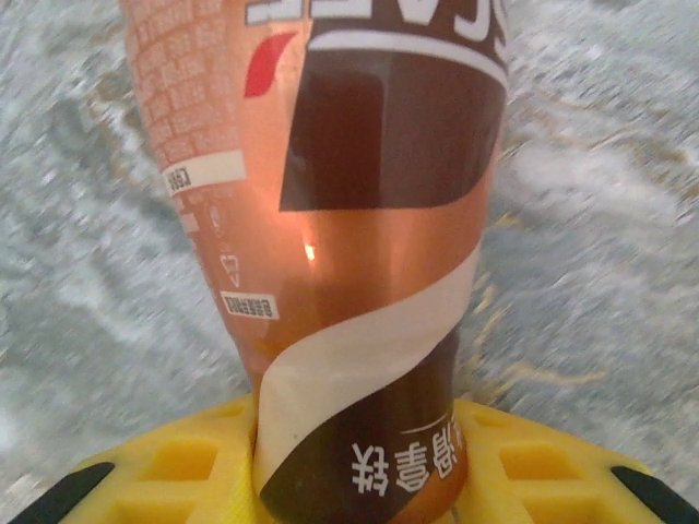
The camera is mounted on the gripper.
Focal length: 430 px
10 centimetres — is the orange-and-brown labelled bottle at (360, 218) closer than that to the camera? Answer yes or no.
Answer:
Yes
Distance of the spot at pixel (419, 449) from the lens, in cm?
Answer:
6.1 centimetres
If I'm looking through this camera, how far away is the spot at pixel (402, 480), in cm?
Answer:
6.1 centimetres
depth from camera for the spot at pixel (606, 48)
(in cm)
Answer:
10.1 centimetres
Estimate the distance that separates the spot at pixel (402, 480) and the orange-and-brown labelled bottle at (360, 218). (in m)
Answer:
0.038 metres
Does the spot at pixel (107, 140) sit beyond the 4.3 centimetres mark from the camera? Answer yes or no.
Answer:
Yes
